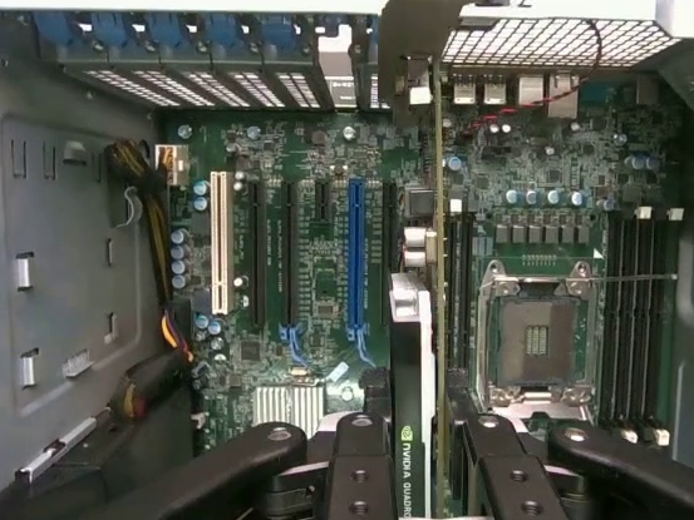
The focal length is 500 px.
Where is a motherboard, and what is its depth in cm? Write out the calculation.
Location: (294, 207)
Opposite edges: (174, 281), (616, 252)
Apparent size = √((616 - 174)² + (281 - 252)²) = 443 px
True size ≈ 27.6 cm
Distance = focal length · true size / apparent size = 500 · 27.6 / 443 = 31.2 cm
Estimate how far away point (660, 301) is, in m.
0.316
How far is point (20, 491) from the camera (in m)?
0.179
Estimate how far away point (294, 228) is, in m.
0.304
